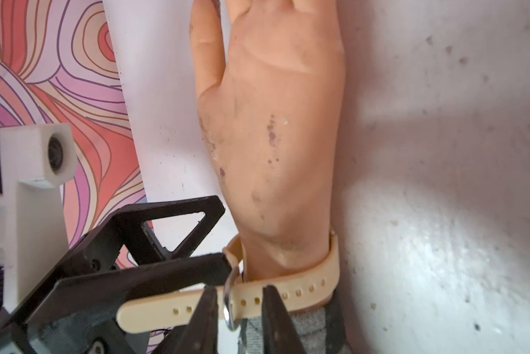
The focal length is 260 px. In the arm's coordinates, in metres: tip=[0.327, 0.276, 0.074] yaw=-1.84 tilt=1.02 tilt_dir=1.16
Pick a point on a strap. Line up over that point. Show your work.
Strap: at (304, 289)
Spot straight below the gripper: (333, 252)
Gap right in the image ≈ 0.000 m
Gap up in the image ≈ -0.009 m
Image right, in the arm's axes = (cos(yaw), sin(yaw)) = (cos(-1.84), sin(-1.84)) = (-0.266, -0.964)
Image up, in the arm's axes = (-sin(yaw), cos(yaw)) = (0.964, -0.266)
Move = gap right × image right + gap up × image up = 0.000 × (-0.266, -0.964) + (-0.009) × (0.964, -0.266) = (-0.009, 0.002) m
Target = tip + move = (0.327, 0.276) + (-0.009, 0.002) = (0.318, 0.278) m
Distance to move = √((-0.009)² + 0.002²) = 0.009 m
Lined up already (within 0.02 m)? 0.009 < 0.02, so yes
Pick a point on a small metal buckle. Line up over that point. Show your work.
Small metal buckle: at (231, 321)
Spot straight below the gripper: (333, 252)
Gap right in the image ≈ -0.010 m
Gap up in the image ≈ -0.019 m
Image right, in the arm's axes = (cos(yaw), sin(yaw)) = (cos(-1.84), sin(-1.84)) = (-0.266, -0.964)
Image up, in the arm's axes = (-sin(yaw), cos(yaw)) = (0.964, -0.266)
Move = gap right × image right + gap up × image up = -0.010 × (-0.266, -0.964) + (-0.019) × (0.964, -0.266) = (-0.016, 0.015) m
Target = tip + move = (0.327, 0.276) + (-0.016, 0.015) = (0.311, 0.291) m
Distance to move = √((-0.016)² + 0.015²) = 0.022 m
Lined up already (within 0.02 m)? 0.022 ≥ 0.02, so no
